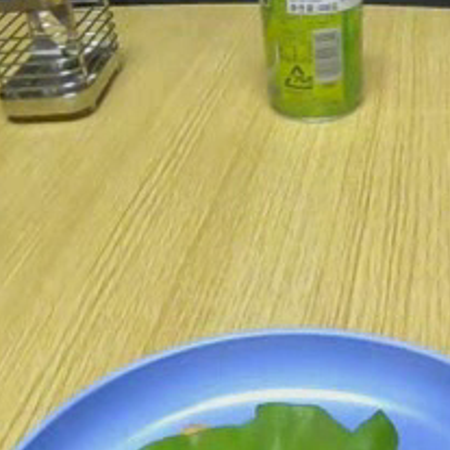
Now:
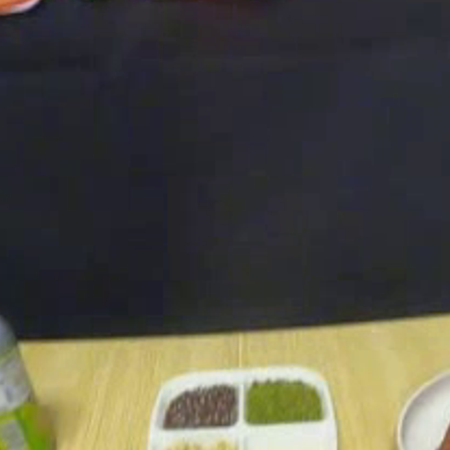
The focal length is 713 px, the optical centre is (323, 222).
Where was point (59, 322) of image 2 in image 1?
hidden
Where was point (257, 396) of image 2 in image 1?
out of view
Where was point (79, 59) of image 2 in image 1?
out of view
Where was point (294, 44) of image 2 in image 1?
out of view
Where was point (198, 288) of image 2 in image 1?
out of view
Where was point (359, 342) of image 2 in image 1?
out of view
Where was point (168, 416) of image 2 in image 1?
out of view
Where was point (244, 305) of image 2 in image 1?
out of view
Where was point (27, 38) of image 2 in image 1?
out of view
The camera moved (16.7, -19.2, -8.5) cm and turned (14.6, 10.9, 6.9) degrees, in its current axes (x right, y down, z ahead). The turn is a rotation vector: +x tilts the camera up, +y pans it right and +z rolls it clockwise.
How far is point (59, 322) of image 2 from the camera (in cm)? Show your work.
In image 1: hidden, so can't triangulate
Estimated depth ≈ 82.8 cm
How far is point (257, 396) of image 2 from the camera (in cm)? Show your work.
In image 1: out of view, so can't triangulate
Estimated depth ≈ 61.7 cm
